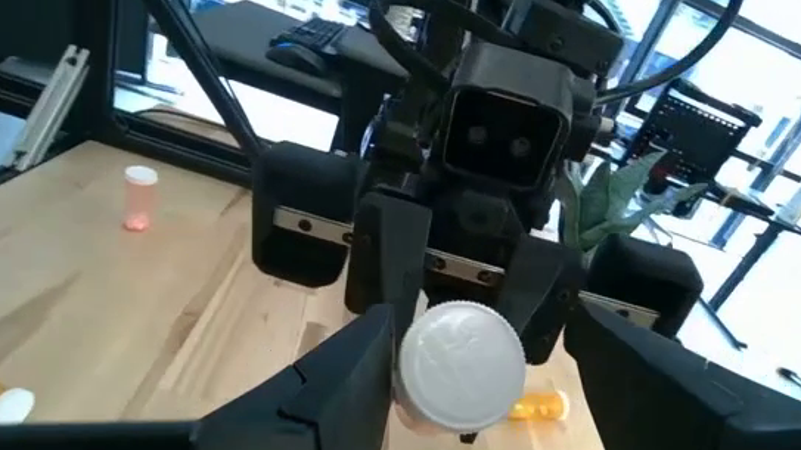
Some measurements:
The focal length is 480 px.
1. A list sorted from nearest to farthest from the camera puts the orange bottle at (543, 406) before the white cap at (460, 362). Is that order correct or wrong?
Wrong.
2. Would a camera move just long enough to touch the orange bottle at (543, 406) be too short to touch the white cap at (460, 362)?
No.
